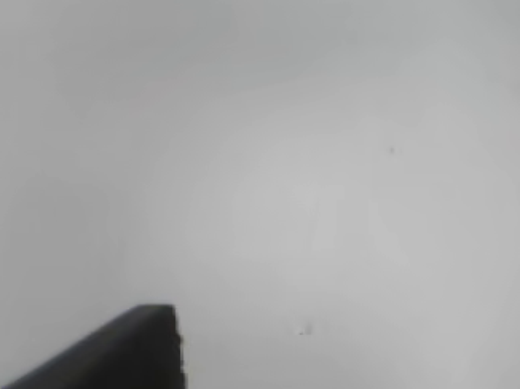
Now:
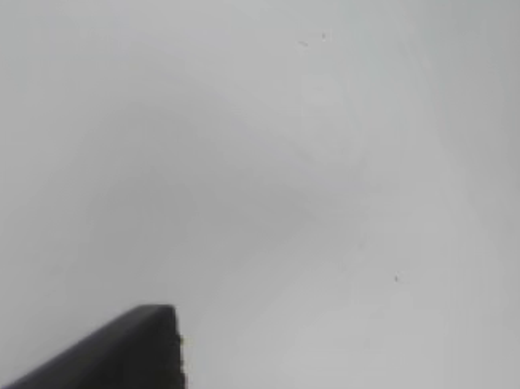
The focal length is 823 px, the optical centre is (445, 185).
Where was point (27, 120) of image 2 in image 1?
out of view
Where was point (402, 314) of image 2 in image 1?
[401, 181]
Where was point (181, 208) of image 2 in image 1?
[152, 56]
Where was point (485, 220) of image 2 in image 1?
[494, 72]
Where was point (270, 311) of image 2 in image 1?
[257, 176]
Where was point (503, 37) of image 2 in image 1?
out of view
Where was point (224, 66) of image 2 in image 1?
out of view
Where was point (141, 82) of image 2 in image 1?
out of view
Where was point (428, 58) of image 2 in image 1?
out of view
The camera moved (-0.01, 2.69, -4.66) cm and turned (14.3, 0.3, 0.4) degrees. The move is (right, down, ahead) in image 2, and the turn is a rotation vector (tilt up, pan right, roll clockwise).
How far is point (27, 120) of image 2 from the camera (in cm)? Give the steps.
Same point in image 1: out of view, so can't triangulate
Depth by eye ≈ 48.4 cm
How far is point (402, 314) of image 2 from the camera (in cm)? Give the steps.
Same point in image 1: (401, 181)
Lens distortion: small
Without the rotation = (401, 181) rotated by (-14.3, -0.3, -0.4) degrees = (396, 391)
Parallax in y = 391 − 314 = 77 px
Pixels from centre = 391 − 185 = 206 px
Depth = (focal length × move down − pixels from centre × move ahead) ÷ parallax = (823 × 2.69 − 206 × (-4.66)) ÷ 77 = (2213.87 − (-959.96)) ÷ 77 = 3173.83 ÷ 77 = 41.2 cm
